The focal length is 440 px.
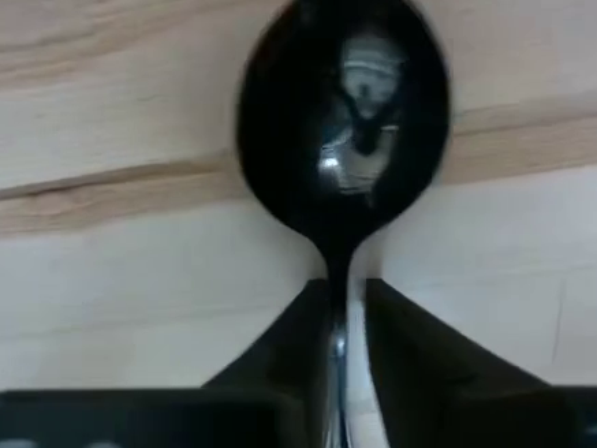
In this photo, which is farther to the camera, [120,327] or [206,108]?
[120,327]

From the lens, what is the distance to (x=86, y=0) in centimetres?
7.9

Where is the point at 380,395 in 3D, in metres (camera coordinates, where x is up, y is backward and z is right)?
(-0.034, -0.089, 0.016)

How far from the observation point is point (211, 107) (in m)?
0.088

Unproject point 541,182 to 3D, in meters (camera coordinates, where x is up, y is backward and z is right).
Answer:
(0.009, -0.096, 0.053)

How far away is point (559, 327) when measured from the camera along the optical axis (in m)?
0.117

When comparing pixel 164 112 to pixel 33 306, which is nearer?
pixel 164 112

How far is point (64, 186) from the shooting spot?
99mm

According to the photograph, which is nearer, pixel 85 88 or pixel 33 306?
pixel 85 88

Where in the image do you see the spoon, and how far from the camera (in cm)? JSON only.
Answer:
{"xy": [344, 109], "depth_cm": 8.2}

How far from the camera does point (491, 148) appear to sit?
92 mm

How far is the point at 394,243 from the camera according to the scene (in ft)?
0.331

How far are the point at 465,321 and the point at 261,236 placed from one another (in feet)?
0.194

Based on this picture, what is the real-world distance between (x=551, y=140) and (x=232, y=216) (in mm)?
70

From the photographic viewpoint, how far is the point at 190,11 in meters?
0.080

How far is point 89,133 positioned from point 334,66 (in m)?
0.052

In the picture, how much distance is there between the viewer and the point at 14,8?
0.264 ft
